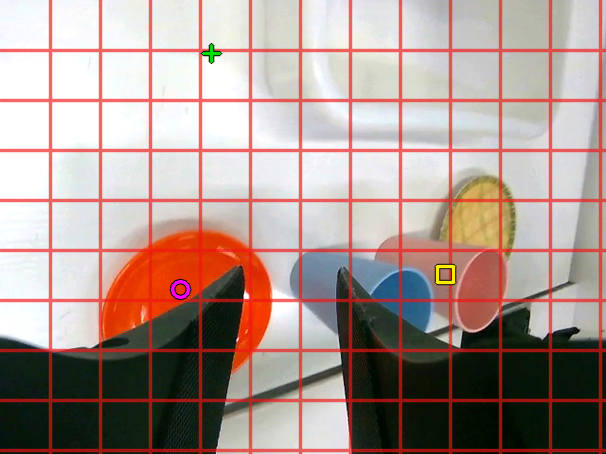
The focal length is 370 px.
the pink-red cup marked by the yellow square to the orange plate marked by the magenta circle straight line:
25 cm
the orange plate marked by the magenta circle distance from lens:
33 cm
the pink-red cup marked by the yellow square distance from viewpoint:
36 cm
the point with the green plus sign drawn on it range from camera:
32 cm
